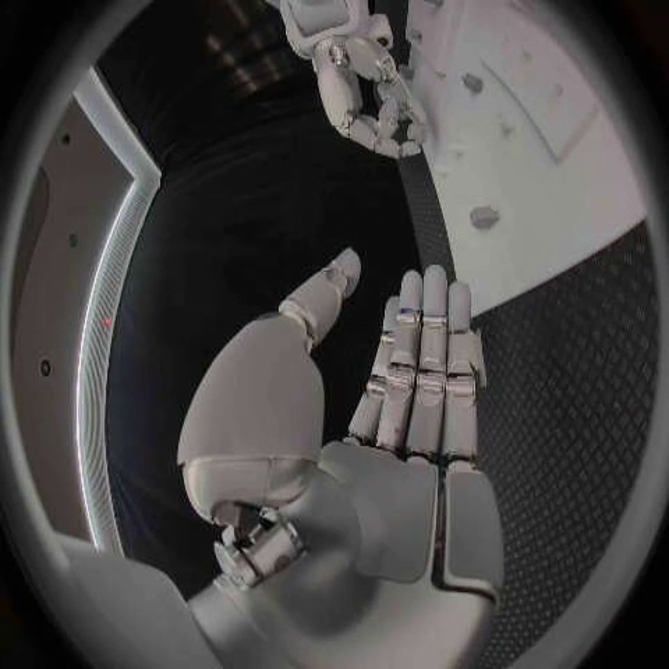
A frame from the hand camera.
The range from the camera to point (197, 152) is 101.3 centimeters.
Point (499, 279) lies at roughly 13.7 centimeters from the camera.
From where the picture was taken, point (491, 307) is about 15.4 centimeters away.
